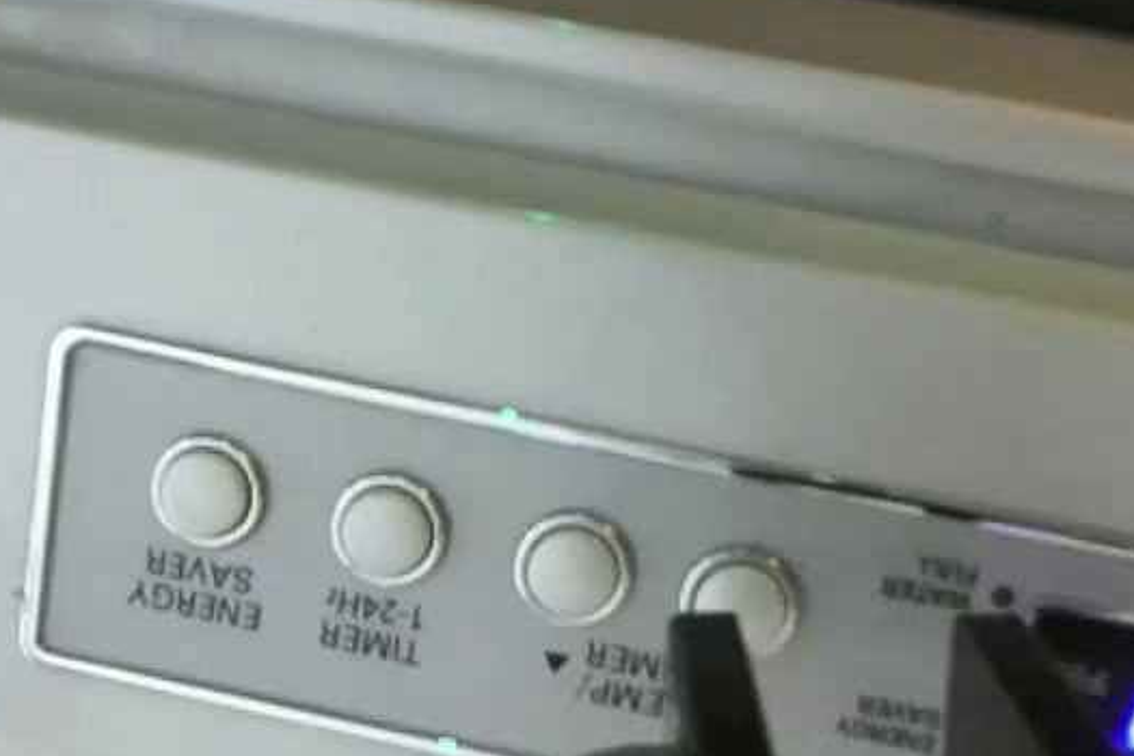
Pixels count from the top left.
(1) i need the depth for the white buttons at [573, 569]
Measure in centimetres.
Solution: The camera is 21 centimetres from the white buttons at [573, 569].
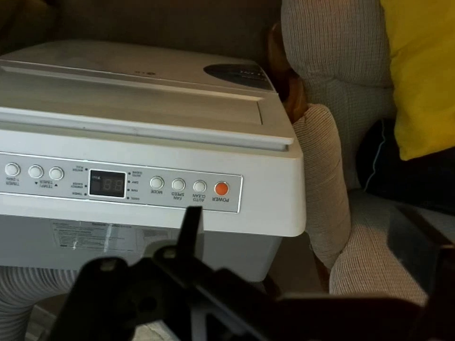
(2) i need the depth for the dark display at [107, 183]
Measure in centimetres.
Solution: The camera is 41 centimetres from the dark display at [107, 183].
